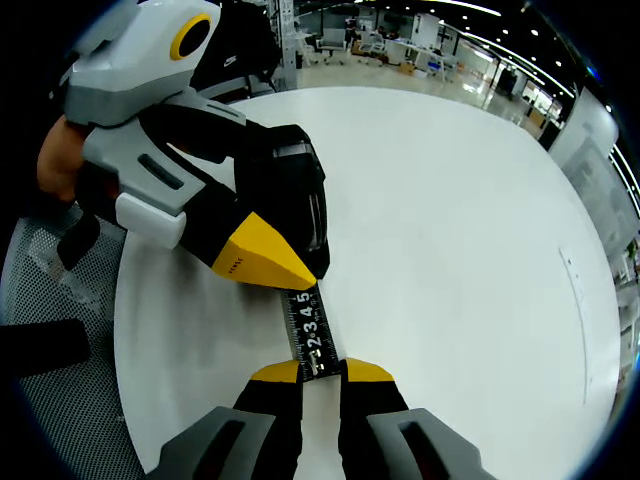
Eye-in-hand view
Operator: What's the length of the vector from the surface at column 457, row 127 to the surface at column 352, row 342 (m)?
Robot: Roughly 0.414 meters in a straight line.
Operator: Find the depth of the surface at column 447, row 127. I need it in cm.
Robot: Maybe 28.0 centimeters.
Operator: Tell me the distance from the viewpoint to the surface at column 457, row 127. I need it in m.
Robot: Its depth is about 0.288 meters.
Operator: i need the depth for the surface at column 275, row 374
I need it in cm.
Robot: About 8.2 centimeters.
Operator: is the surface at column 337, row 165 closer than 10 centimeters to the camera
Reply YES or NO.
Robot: NO
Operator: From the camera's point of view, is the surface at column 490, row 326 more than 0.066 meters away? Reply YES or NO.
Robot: YES
